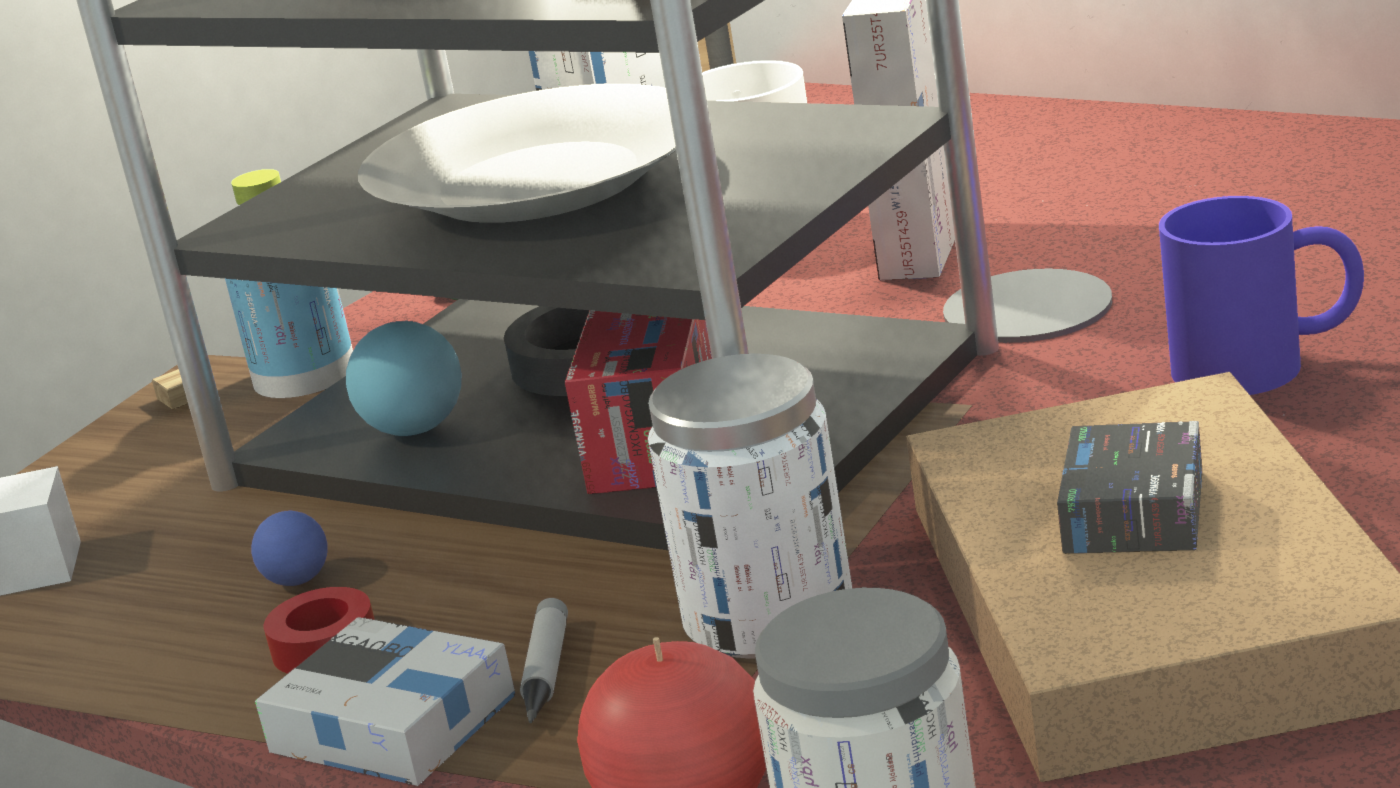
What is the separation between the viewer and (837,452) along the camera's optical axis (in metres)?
1.235

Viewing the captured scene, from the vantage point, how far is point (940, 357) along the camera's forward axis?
1.325m

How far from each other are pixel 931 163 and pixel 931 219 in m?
0.036

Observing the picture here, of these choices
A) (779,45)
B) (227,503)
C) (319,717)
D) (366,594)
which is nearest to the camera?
(319,717)

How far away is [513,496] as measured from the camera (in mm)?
1249

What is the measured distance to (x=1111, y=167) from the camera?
1607mm

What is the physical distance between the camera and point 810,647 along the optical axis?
0.869m

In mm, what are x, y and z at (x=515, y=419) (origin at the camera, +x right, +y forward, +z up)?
(-107, 1341, -15)

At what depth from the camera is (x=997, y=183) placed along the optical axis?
1.614 meters

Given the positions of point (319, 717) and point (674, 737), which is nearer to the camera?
point (674, 737)

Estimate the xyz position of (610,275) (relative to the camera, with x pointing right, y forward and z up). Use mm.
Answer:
(-45, 1149, 59)

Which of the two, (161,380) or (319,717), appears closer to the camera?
(319,717)

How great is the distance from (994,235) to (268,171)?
0.473 meters

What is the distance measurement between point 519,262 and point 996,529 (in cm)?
28.9

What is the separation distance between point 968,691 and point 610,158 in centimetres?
41.7

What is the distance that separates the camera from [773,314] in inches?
56.01

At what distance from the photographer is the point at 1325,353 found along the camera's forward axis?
4.218ft

